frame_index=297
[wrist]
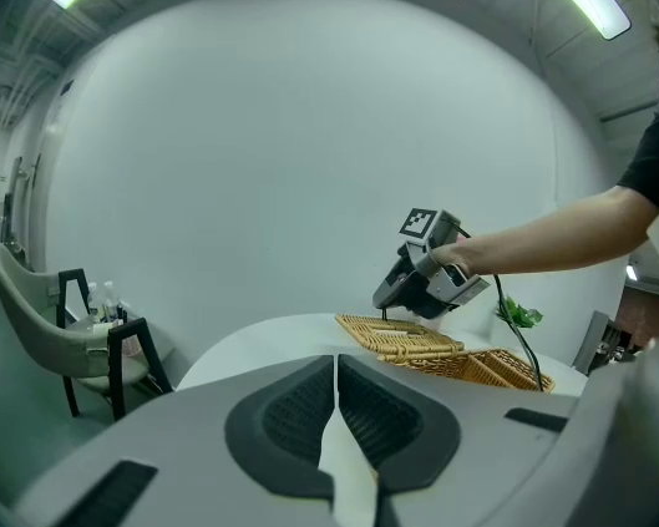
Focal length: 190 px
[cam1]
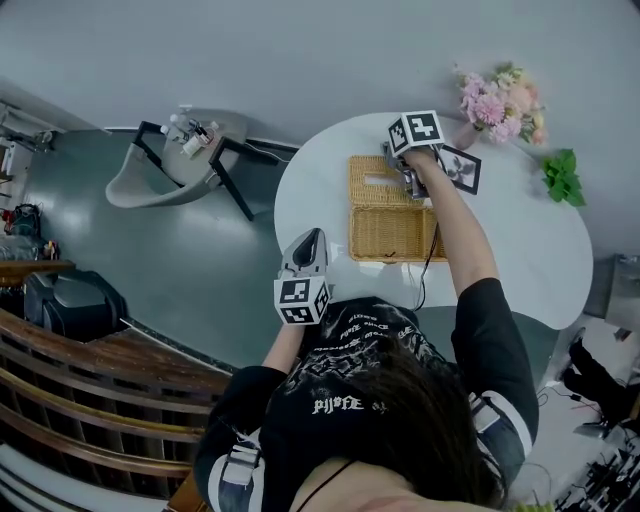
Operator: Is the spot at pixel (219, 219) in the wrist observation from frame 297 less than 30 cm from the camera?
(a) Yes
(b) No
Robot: b
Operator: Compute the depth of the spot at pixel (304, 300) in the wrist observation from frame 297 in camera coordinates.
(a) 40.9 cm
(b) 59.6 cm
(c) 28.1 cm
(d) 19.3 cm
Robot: b
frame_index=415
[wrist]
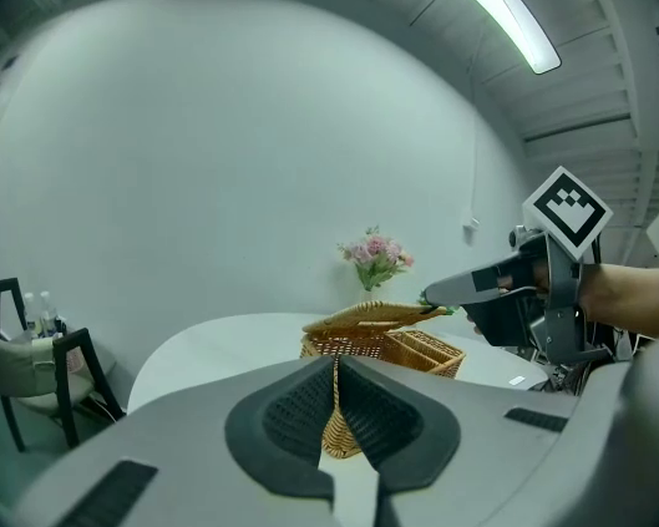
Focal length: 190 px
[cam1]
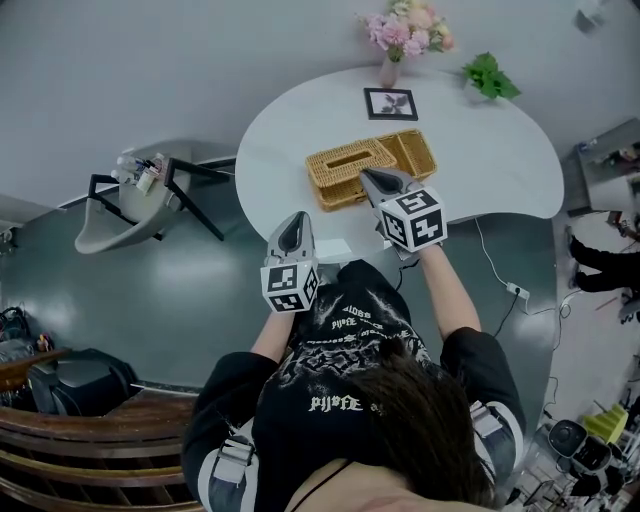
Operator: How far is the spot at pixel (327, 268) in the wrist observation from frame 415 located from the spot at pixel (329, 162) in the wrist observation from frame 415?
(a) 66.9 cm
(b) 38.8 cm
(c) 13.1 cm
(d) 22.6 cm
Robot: b
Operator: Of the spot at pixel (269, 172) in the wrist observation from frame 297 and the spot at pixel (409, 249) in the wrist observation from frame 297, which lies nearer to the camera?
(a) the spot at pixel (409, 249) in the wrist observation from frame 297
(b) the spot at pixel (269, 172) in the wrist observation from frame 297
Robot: a
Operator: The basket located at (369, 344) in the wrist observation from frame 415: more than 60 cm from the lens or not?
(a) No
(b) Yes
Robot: a
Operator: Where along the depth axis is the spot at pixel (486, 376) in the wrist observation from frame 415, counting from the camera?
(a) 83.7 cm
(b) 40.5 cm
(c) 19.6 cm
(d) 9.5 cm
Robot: b
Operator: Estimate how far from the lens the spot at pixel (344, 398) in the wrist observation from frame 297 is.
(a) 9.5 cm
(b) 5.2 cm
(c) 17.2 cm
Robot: a
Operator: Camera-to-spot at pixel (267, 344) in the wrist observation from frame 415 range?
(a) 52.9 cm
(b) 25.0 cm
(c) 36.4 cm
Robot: c
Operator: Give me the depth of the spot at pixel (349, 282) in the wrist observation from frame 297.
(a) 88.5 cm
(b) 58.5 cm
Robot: b
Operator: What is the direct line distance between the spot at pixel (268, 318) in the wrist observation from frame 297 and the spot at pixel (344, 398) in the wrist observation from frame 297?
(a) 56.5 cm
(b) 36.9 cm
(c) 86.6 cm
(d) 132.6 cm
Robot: a
